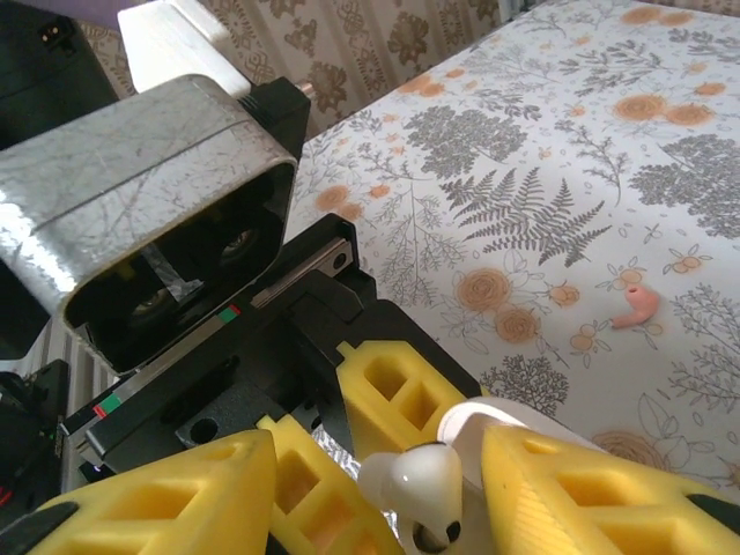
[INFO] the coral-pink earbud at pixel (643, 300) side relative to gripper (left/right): right
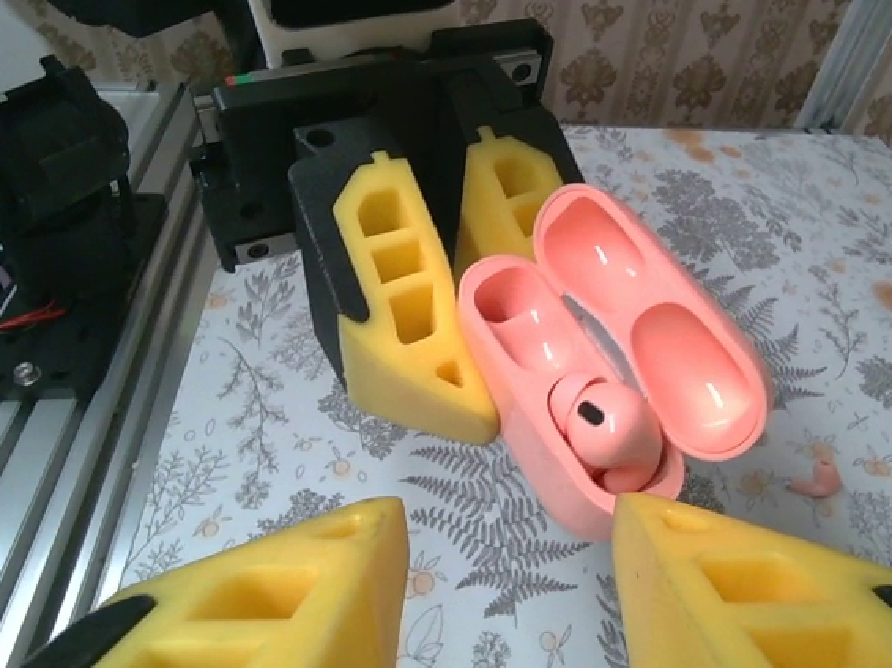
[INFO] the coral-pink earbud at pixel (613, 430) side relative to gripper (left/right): right
